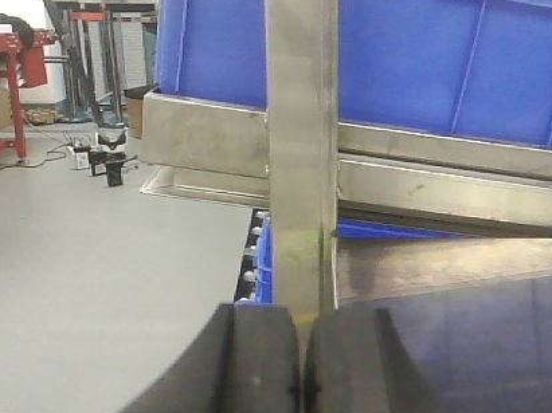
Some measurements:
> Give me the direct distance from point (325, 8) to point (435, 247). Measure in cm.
Around 23.6 cm.
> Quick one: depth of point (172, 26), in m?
Around 0.681 m.
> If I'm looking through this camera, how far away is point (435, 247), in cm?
Around 60.7 cm.
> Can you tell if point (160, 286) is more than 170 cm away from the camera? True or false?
True.
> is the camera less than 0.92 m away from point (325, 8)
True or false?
True.
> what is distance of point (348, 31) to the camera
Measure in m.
Around 0.667 m.
